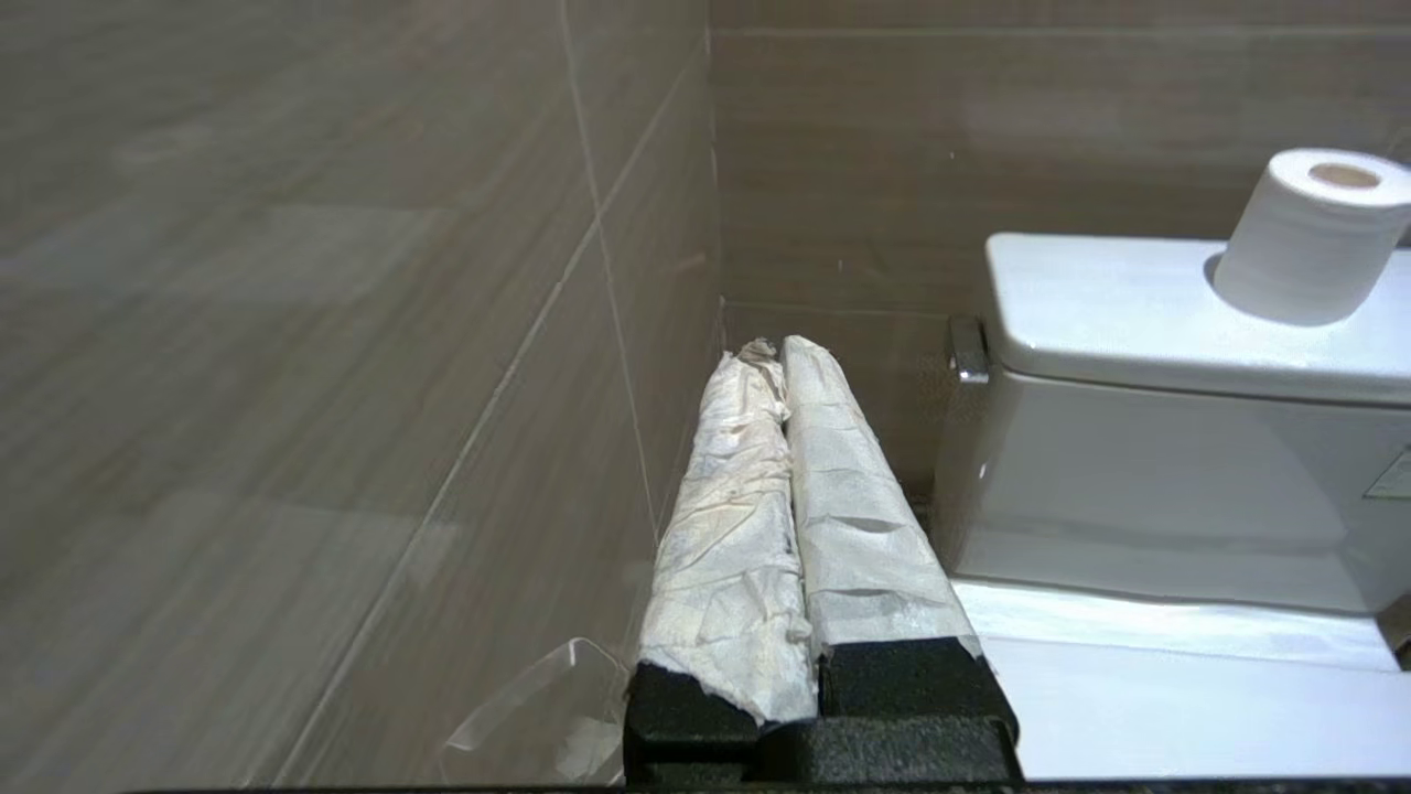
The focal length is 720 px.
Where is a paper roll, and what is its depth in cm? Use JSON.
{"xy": [1312, 232], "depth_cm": 50.1}
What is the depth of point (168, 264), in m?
0.159
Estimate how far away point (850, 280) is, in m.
0.822
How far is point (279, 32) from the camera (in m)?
0.187
